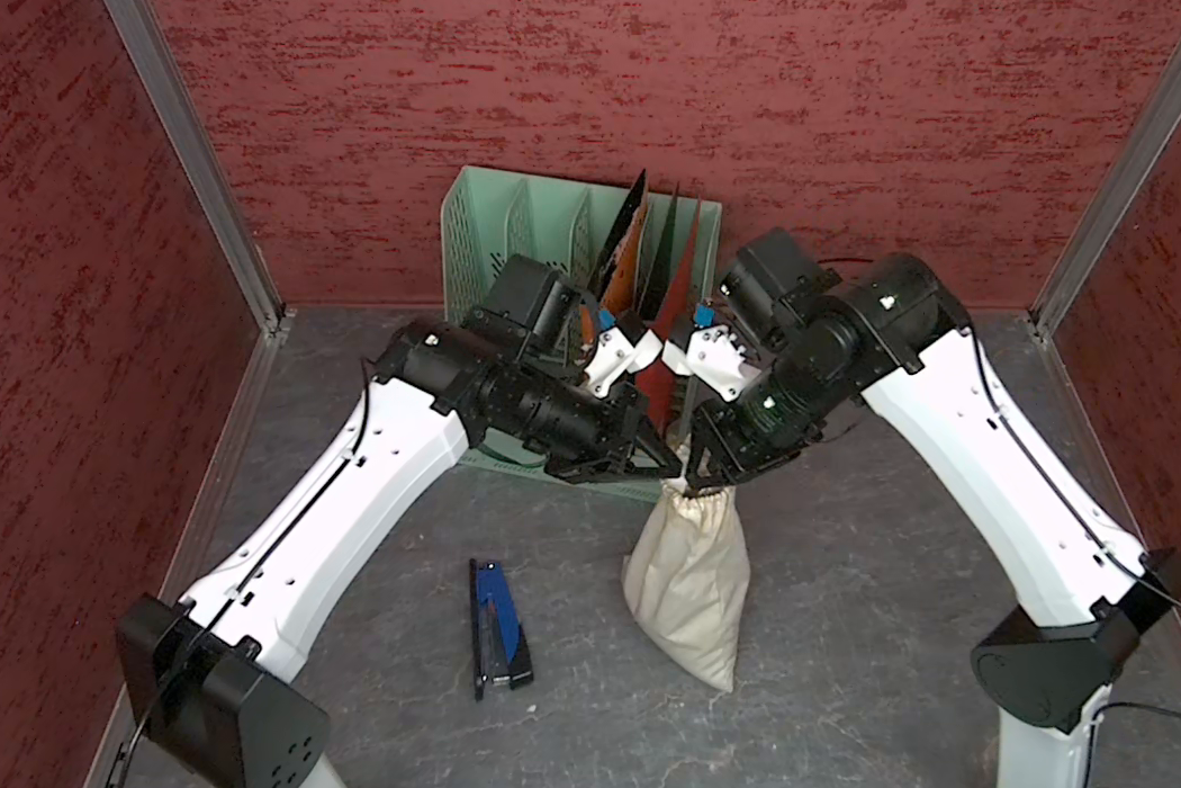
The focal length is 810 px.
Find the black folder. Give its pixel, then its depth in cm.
(598, 271), 84.2 cm
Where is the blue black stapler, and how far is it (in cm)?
(501, 655), 87.2 cm
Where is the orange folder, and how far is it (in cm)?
(627, 257), 86.8 cm
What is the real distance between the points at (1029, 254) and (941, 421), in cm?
84.2
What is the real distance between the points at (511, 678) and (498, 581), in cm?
12.0
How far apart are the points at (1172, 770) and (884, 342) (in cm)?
67.7
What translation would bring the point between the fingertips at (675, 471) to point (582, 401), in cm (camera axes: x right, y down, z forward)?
-7.8, -6.2, -6.9
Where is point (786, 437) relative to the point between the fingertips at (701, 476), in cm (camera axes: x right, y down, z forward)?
5.5, -4.1, -10.1
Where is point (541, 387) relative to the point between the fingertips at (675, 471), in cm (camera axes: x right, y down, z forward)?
-10.7, -7.3, -9.0
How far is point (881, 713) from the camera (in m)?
0.866
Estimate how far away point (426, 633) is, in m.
0.916
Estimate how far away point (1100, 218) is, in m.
1.108
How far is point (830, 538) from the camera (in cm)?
99.9
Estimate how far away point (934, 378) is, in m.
0.484
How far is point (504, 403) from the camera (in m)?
0.557
